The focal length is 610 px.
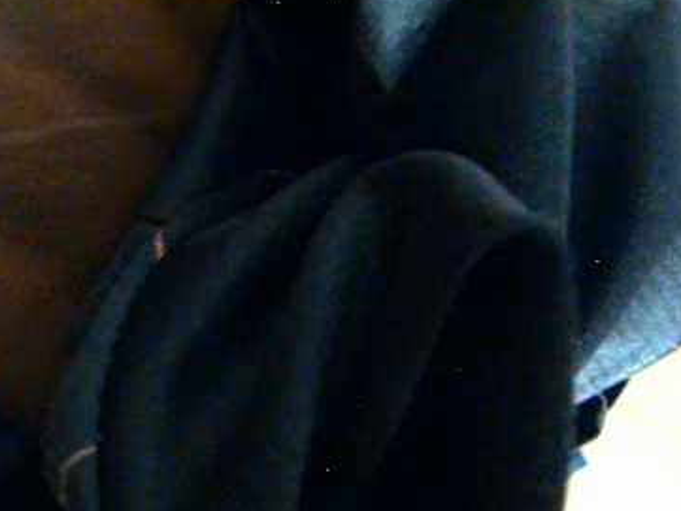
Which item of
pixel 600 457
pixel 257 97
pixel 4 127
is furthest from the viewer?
pixel 600 457

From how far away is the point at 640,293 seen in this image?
0.08 m

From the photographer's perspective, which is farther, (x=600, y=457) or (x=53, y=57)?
(x=600, y=457)

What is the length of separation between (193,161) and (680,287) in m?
0.06

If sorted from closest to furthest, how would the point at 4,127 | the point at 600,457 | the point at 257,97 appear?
the point at 4,127 < the point at 257,97 < the point at 600,457

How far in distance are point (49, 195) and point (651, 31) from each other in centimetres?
6.6

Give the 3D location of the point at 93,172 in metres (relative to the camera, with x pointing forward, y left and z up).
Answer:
(0.063, 0.026, 0.009)

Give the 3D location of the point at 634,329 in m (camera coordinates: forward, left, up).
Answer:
(0.076, -0.033, -0.009)

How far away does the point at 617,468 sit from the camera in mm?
994

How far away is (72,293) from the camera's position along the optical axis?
6.5cm

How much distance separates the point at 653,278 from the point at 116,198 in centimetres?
6.2

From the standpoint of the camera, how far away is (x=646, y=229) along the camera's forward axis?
7.5cm

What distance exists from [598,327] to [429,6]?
0.04m

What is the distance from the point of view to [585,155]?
0.239ft

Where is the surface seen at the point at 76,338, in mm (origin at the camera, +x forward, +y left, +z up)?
(67, 30, -10)

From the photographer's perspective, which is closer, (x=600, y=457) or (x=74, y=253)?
(x=74, y=253)

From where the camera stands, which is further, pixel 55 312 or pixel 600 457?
pixel 600 457

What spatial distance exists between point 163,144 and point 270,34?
0.71 inches

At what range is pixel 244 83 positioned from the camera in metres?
0.07

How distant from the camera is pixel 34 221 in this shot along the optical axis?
0.191 feet

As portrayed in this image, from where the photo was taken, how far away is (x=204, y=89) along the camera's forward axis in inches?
2.80

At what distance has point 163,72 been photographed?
0.219 ft
